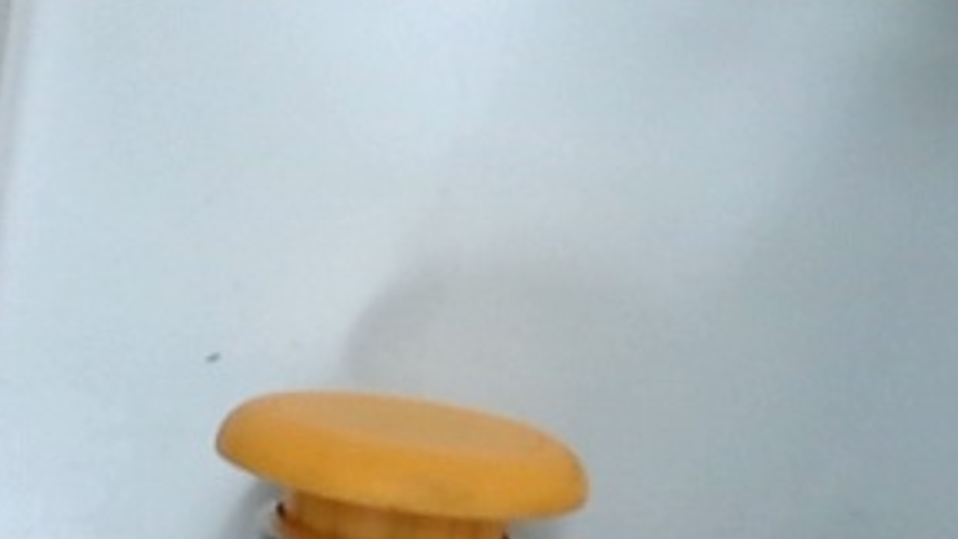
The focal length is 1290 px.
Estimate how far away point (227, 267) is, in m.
0.188
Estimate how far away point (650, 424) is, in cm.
18.8
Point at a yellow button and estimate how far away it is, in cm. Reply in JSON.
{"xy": [390, 480], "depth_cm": 13.3}
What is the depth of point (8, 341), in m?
0.192
